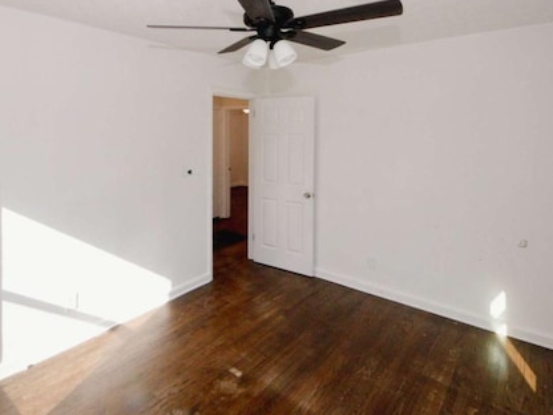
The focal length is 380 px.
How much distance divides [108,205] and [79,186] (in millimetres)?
312

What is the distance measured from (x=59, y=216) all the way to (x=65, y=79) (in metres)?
1.01

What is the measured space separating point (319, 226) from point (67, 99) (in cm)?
291

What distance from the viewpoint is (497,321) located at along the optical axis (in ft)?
11.6

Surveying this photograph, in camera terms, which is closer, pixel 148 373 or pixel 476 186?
pixel 148 373

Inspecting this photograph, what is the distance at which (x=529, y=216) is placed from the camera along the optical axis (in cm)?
332

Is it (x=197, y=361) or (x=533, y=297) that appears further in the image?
(x=533, y=297)

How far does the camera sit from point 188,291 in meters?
3.96

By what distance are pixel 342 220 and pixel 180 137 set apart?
6.42 feet

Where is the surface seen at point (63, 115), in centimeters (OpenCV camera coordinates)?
(-157, -68, 266)

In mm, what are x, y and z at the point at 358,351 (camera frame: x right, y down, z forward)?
(607, 1107, 3063)

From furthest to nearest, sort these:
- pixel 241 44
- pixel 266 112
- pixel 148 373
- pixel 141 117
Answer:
pixel 266 112
pixel 141 117
pixel 148 373
pixel 241 44

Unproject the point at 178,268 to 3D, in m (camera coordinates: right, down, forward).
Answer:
(-1.02, 0.62, 3.86)

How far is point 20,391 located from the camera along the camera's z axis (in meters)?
2.33

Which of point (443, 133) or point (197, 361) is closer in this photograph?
point (197, 361)

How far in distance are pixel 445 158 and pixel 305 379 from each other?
2.29 m

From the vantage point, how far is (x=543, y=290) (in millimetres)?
3318

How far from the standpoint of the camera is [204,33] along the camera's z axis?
3124 mm

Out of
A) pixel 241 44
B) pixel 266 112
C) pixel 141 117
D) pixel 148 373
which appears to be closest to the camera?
pixel 241 44

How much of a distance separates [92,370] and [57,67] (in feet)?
7.17

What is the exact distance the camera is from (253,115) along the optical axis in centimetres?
478

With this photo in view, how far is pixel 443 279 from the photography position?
3.77m

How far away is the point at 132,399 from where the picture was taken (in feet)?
7.64
